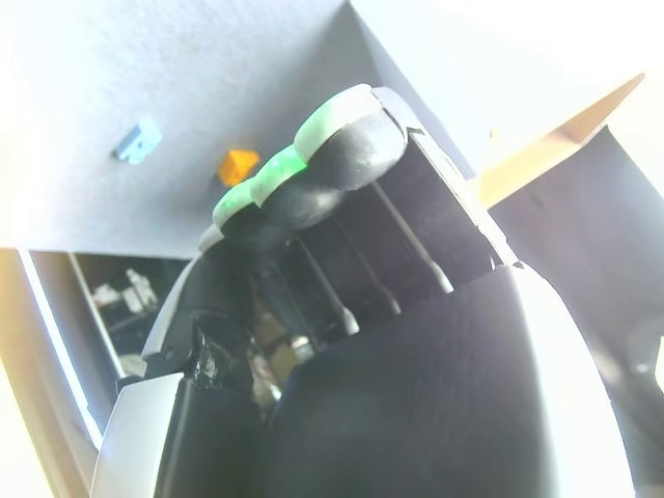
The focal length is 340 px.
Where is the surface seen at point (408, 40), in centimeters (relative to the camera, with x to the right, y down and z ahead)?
(3.7, -15.4, 23.4)

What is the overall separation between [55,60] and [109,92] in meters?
0.035

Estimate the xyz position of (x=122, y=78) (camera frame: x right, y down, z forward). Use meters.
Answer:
(-0.150, -0.121, 0.218)

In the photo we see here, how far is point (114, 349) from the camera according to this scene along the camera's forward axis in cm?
55.3

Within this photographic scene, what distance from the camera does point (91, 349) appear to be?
521 mm

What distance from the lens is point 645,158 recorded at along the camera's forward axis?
0.454m

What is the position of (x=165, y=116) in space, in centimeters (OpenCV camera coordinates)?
(-14.5, -11.4, 26.1)

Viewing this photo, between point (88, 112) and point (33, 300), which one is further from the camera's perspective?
point (33, 300)

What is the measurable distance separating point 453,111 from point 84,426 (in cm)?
57.7

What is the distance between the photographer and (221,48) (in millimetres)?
235

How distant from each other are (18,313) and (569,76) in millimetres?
669

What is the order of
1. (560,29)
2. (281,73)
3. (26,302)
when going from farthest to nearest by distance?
(26,302) → (281,73) → (560,29)

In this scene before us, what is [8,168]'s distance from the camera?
229mm

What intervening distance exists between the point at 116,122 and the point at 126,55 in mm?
55

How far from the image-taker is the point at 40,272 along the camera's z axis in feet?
1.691

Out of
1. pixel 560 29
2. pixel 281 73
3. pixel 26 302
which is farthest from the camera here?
pixel 26 302

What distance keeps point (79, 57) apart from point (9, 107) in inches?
2.07

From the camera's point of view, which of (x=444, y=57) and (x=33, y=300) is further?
(x=33, y=300)

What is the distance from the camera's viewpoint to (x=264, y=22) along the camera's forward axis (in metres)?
0.235

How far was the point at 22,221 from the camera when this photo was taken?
27.5 cm

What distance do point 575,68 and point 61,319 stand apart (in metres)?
0.678

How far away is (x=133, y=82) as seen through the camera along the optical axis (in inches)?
8.81

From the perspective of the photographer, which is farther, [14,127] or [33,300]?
[33,300]
